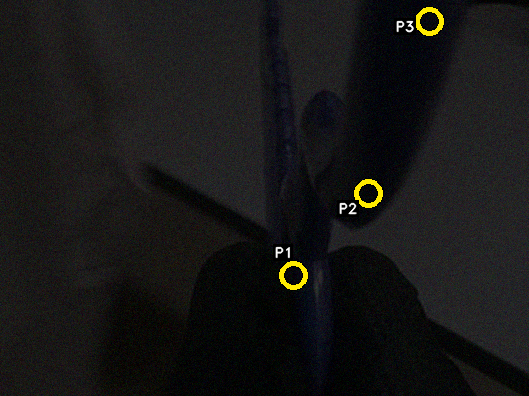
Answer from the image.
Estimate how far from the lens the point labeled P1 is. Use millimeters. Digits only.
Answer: 79
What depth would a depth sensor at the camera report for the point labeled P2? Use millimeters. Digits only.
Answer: 61
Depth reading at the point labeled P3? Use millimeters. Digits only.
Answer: 63
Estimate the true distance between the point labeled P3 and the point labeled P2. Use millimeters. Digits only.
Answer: 17
